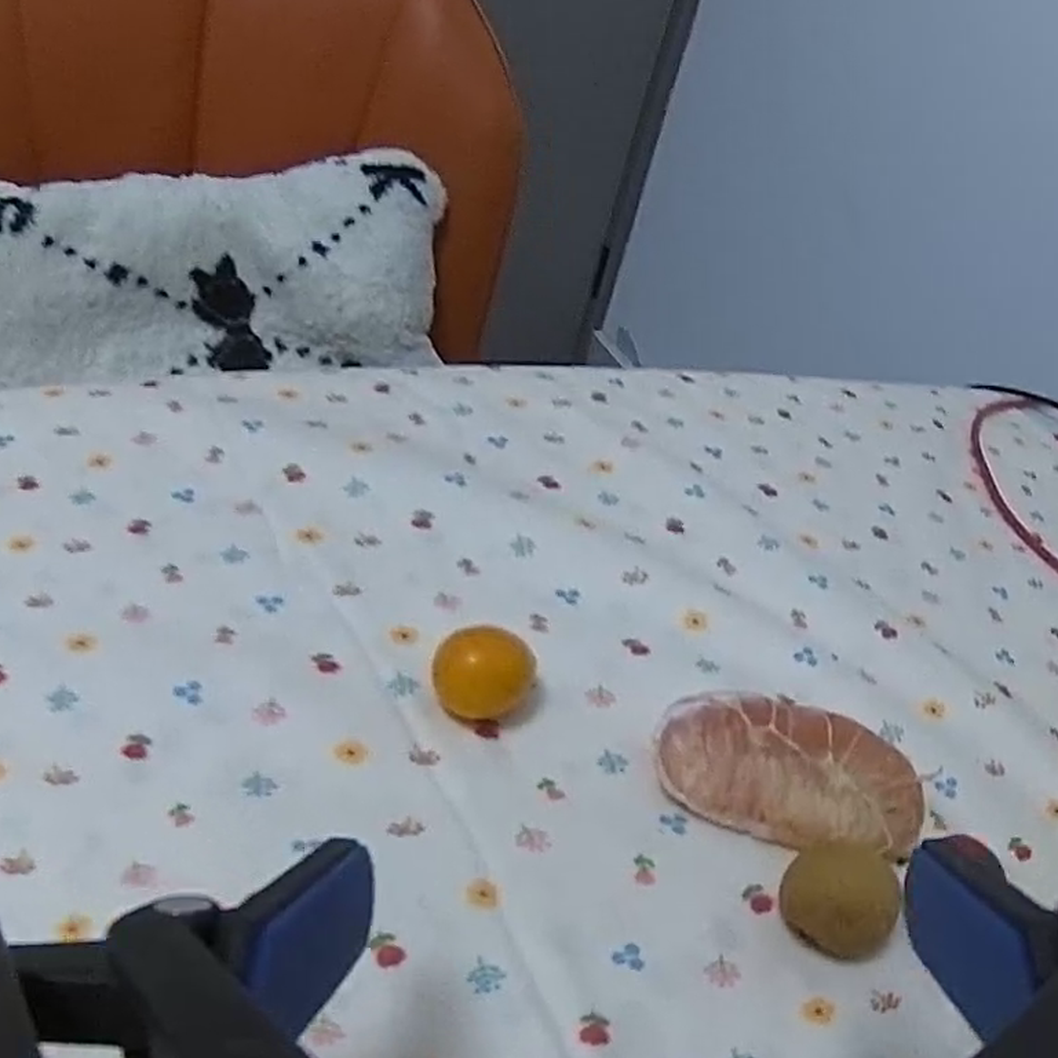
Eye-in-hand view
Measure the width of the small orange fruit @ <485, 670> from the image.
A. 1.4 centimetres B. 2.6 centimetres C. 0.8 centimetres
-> B.
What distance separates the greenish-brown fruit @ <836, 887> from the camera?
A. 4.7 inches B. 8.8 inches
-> B.
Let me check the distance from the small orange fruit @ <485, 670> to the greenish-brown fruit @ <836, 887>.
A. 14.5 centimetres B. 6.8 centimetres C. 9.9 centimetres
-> C.
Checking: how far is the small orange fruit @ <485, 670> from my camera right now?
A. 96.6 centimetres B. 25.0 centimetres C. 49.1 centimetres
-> B.
